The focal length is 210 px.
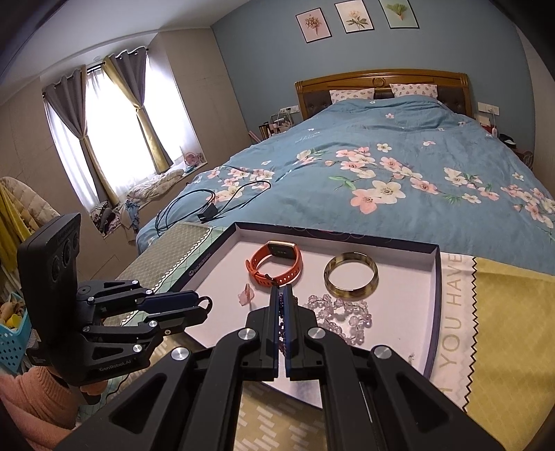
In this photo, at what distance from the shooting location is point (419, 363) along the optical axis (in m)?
0.130

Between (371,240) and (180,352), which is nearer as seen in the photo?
(180,352)

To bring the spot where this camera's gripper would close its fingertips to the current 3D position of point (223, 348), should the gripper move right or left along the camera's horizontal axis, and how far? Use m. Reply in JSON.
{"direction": "left", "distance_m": 0.021}

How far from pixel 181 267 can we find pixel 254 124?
9.164 ft

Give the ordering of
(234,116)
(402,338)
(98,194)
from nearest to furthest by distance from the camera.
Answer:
(402,338) < (98,194) < (234,116)

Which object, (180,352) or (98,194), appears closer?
(180,352)

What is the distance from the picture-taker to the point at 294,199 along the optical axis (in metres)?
0.518

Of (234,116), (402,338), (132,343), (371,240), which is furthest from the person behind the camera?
(234,116)

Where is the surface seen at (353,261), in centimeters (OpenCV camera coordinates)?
(9.1, 2.5, 24.7)

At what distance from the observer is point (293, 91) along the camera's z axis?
2004 mm

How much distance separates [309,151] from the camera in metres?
0.824

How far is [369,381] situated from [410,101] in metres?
1.890

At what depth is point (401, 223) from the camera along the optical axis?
0.369 m

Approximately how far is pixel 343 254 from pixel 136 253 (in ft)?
7.028

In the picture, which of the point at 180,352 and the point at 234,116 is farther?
the point at 234,116

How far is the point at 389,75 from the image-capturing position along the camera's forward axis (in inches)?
51.14

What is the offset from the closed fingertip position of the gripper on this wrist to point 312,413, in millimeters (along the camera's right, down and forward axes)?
(26, 105, 1)

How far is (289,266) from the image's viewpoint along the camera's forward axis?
0.895 feet

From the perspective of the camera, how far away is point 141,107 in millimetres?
1715

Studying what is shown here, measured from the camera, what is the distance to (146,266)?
1.241 feet

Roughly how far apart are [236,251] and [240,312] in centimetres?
11.8

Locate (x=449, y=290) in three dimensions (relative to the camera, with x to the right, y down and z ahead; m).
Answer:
(0.184, 0.054, 0.171)

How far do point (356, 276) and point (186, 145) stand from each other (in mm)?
2712

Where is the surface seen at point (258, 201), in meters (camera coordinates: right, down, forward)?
(-0.054, -0.107, 0.576)

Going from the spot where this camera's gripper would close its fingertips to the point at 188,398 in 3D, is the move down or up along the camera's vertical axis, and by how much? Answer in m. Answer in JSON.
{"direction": "down", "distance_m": 0.017}

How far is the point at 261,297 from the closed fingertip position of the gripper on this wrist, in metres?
0.122

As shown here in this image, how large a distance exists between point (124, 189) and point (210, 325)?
2464 mm
